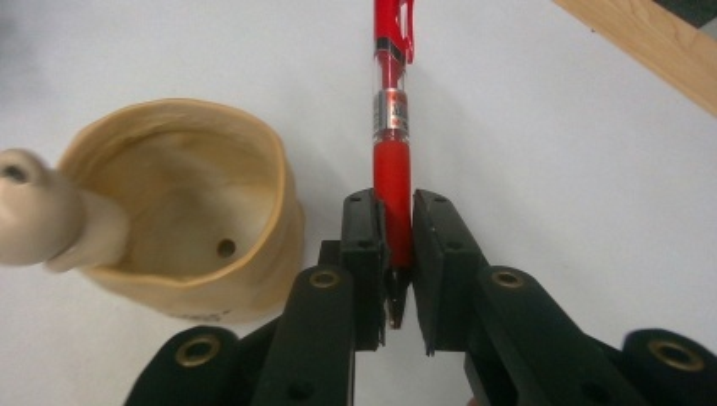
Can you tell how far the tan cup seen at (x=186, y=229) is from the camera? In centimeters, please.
18.2 cm.
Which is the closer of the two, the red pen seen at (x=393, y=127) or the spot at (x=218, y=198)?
The red pen seen at (x=393, y=127).
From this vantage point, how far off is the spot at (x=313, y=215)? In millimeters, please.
199 mm.
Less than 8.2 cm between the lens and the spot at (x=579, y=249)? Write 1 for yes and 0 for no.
0
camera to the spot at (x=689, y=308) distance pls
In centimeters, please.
18.1 cm.
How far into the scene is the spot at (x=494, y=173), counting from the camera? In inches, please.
8.3 in.
